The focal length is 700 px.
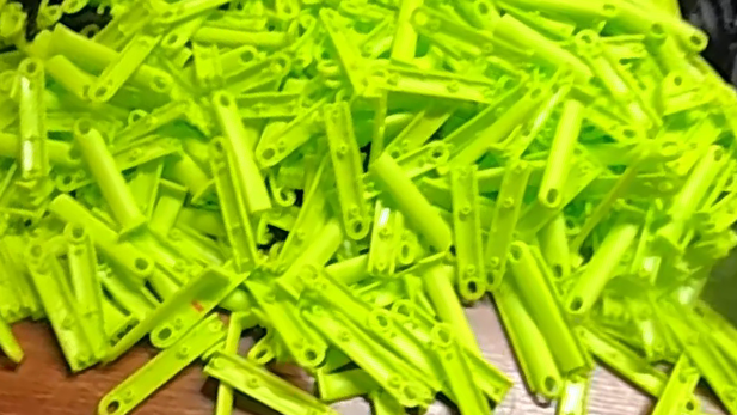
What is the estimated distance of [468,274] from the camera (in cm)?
40.5

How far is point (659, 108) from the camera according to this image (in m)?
0.42

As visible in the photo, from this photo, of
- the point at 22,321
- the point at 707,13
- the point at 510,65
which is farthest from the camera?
the point at 707,13

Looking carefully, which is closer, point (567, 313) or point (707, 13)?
point (567, 313)

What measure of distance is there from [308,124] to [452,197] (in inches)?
3.65

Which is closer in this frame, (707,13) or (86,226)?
(86,226)

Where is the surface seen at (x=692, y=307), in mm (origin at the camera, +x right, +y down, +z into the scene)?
(183, 57, 402)

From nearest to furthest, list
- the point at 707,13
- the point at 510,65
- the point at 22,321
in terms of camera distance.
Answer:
the point at 22,321 < the point at 510,65 < the point at 707,13

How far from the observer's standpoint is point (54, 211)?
396 mm

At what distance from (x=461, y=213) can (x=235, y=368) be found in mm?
152

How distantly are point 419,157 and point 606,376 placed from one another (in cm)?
16.2

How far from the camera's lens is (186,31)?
1.392ft

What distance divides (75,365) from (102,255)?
0.200 ft

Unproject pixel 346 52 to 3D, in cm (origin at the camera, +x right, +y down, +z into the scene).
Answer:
(-1.3, -9.0, 40.9)

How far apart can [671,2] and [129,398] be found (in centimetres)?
41.3

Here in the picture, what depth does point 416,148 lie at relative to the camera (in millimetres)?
412

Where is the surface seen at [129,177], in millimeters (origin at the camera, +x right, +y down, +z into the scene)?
(-139, -17, 405)

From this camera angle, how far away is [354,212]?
0.39m

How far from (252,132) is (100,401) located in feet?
0.56

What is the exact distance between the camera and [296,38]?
422mm

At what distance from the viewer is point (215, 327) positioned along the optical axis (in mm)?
377

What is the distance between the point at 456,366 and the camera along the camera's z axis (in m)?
0.37

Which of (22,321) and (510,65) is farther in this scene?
(510,65)
